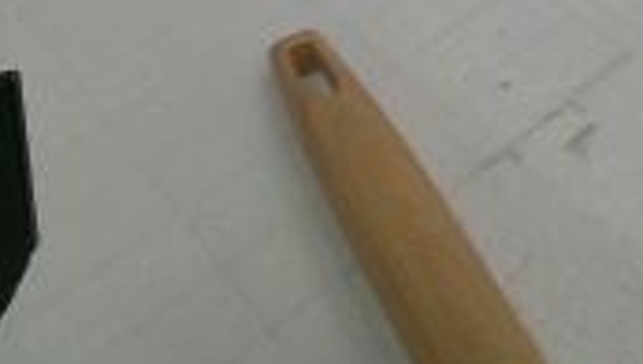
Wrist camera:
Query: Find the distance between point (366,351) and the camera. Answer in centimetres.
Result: Approximately 18 cm.
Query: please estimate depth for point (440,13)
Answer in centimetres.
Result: Approximately 23 cm.
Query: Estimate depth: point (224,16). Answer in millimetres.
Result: Approximately 238 mm.
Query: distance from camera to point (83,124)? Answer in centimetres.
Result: Approximately 22 cm.
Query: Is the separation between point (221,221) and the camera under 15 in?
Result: Yep.
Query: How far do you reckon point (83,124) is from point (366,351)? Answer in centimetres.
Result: Approximately 10 cm.
